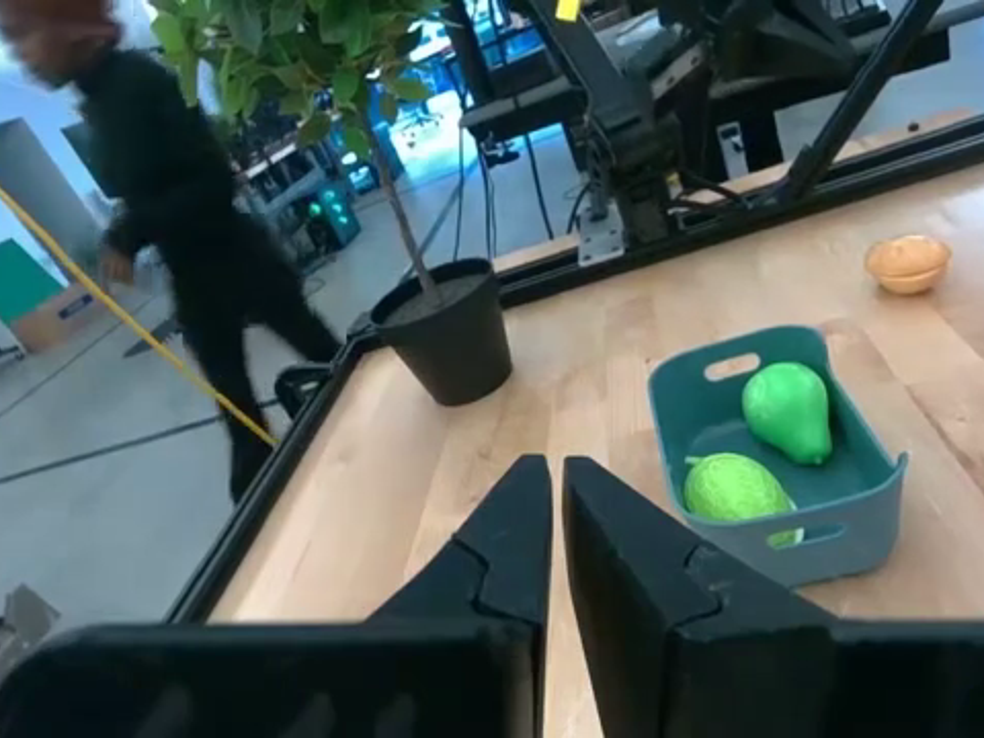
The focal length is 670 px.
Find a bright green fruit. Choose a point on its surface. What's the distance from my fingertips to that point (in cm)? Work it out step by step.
Where the fingertips would meet: at (560, 492), depth ≈ 11.0 cm
Bright green fruit: at (784, 400), depth ≈ 37.3 cm
Ahead = object depth - fingertip depth = 37.3 - 11.0 = 26.3 cm
Right of the fingertips ≈ 15.1 cm
Down from the fingertips ≈ -0.5 cm
Distance = √(ahead² + right² + down²) = √(26.3² + 15.1² + (-0.5)²) = 30.3 cm
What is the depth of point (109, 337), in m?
5.279
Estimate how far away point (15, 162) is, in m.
4.782
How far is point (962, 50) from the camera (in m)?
0.864
